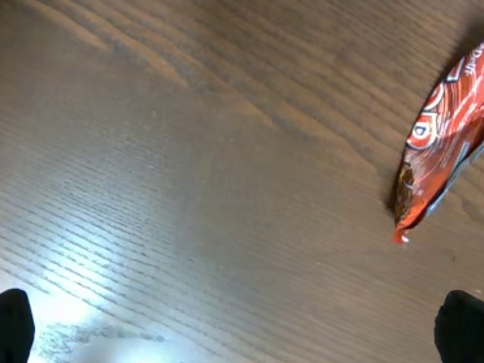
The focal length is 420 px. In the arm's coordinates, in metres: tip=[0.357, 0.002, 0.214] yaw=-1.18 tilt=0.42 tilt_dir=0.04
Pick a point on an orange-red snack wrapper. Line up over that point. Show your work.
Orange-red snack wrapper: pixel (462, 117)
Where the gripper would land: (186, 190)
Error right in the image ≈ 0.204 m
Error up in the image ≈ 0.057 m
Image right, in the arm's axes = (cos(yaw), sin(yaw)) = (cos(-1.18), sin(-1.18)) = (0.381, -0.925)
Image up, in the arm's axes = (-sin(yaw), cos(yaw)) = (0.925, 0.381)
Move = error right * image right + error up * image up = 0.204 * (0.381, -0.925) + 0.057 * (0.925, 0.381) = (0.130, -0.167) m
New position = tip + move = (0.357, 0.002) + (0.130, -0.167) = (0.487, -0.165) m
Length of the move = sqrt(0.130^2 + (-0.167)^2) = 0.212 m
Lined up before moving (within 0.02 m)? 0.212 >= 0.02, so no
